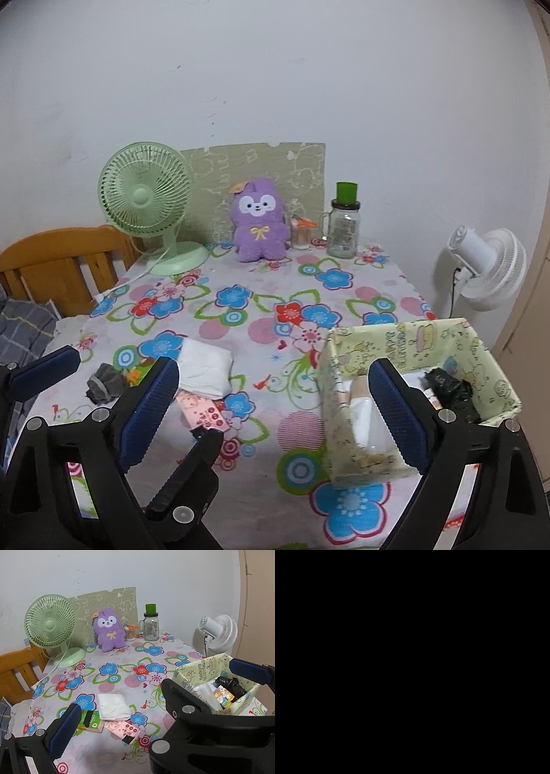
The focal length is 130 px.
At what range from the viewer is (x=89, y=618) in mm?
647

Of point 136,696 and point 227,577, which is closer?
point 136,696

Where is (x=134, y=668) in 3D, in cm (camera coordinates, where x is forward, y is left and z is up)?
(48.1, 1.1, -2.3)

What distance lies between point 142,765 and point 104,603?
69.7cm

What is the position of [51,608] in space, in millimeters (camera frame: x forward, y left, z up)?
(372, 307, 196)

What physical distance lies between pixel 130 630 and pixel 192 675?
438 millimetres

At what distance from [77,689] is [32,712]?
18.8 centimetres

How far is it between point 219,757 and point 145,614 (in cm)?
64.3

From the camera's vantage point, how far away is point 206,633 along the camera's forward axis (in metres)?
0.783

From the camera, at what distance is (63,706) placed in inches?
13.35

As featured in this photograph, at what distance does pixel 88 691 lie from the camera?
39.5 cm

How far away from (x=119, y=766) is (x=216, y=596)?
1.173 m

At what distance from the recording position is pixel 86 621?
0.648 metres

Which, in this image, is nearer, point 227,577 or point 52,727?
point 52,727

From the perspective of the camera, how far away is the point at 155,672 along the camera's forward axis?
45.2 centimetres

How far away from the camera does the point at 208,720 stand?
0.050 metres

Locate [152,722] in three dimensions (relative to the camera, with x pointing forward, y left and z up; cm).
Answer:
(28.6, -3.5, -14.2)

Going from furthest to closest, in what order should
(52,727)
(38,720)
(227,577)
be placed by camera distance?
1. (227,577)
2. (38,720)
3. (52,727)

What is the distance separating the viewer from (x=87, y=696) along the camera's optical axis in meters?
0.374

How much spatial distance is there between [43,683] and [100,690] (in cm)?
27.3

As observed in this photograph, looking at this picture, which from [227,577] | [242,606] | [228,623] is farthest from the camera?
[242,606]

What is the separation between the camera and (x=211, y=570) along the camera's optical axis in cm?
70.6
